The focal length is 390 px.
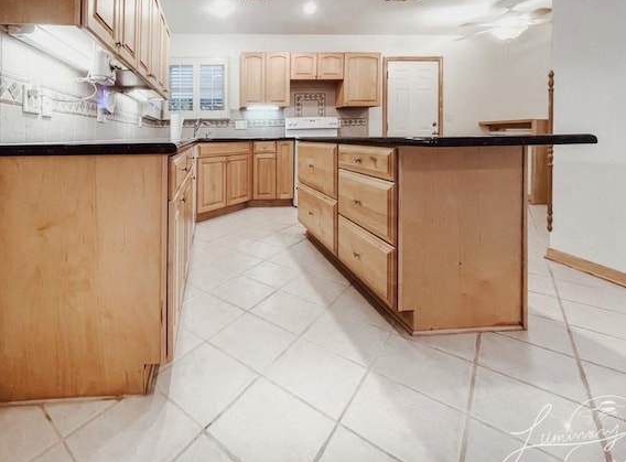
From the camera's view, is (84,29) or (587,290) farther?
(587,290)

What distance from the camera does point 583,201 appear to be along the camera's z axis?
97.2 inches

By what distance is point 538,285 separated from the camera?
227 cm

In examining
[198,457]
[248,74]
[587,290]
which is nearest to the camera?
[198,457]

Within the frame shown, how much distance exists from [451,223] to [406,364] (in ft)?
1.96

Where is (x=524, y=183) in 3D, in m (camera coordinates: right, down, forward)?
(0.88, -0.20, 1.63)

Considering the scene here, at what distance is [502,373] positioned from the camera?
138cm

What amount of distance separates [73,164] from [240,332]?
934 millimetres

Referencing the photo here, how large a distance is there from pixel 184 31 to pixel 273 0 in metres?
1.73

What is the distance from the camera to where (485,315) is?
1.69 m

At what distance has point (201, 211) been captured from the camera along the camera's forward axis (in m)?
4.11

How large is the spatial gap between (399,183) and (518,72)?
5271 millimetres

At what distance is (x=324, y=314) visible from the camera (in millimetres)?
1913

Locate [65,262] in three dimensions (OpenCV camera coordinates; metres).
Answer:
(-0.76, 0.10, 1.22)

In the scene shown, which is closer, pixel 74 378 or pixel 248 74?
pixel 74 378

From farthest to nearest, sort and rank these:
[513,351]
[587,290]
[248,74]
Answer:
[248,74] > [587,290] > [513,351]

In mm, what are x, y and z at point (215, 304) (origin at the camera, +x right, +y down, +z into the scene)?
(-498, 376, 2017)

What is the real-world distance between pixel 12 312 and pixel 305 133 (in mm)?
4649

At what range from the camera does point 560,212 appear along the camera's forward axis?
8.73ft

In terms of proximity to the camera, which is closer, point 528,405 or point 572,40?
point 528,405

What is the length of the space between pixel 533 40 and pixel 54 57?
594cm

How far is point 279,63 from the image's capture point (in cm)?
528

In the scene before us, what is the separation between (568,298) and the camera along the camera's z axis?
2064mm
